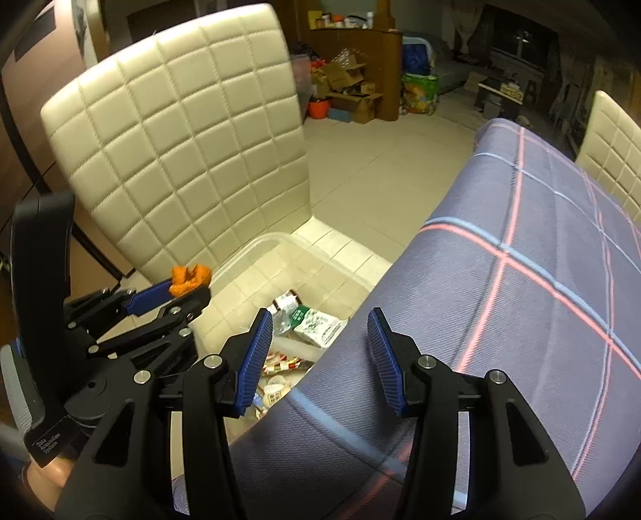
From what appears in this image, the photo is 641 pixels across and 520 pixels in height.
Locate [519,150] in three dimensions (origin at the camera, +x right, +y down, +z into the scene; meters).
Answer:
(0.302, -0.161, 0.254)

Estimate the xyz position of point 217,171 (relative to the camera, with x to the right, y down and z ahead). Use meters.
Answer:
(-0.167, -0.138, 0.362)

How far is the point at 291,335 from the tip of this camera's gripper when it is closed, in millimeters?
311

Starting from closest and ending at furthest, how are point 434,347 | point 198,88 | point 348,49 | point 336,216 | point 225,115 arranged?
1. point 434,347
2. point 198,88
3. point 225,115
4. point 336,216
5. point 348,49

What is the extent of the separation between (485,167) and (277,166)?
0.351 m

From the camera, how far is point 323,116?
1.998m

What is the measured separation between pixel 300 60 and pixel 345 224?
4.773 feet

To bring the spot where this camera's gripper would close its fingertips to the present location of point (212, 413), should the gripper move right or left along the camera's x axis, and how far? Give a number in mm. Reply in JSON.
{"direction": "left", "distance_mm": 31}

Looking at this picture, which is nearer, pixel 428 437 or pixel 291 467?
pixel 428 437

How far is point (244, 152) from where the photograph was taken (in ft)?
1.230

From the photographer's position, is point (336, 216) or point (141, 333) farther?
point (336, 216)

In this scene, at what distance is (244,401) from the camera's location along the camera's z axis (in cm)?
6.8

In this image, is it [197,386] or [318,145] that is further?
[318,145]

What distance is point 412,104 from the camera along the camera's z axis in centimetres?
198.8

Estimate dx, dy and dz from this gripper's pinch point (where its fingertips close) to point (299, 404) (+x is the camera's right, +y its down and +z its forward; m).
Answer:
(-0.013, 0.045, -0.011)

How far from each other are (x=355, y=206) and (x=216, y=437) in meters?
1.326

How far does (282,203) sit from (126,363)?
46.5 centimetres

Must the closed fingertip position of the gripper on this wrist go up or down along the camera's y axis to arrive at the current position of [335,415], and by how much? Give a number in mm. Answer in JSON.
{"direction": "down", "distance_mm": 45}

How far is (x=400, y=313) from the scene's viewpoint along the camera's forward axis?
14.1cm

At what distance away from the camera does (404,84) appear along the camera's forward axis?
6.151 feet

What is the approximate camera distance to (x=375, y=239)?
1176 millimetres

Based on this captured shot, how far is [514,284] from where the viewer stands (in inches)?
5.47

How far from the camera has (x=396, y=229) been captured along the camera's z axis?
3.947 feet

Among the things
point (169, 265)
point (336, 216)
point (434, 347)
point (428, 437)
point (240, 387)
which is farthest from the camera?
point (336, 216)

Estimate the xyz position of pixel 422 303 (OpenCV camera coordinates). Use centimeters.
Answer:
(6.3, 2.9, 14.1)

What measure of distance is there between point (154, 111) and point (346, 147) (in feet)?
5.328

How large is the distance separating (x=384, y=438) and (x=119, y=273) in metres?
1.539
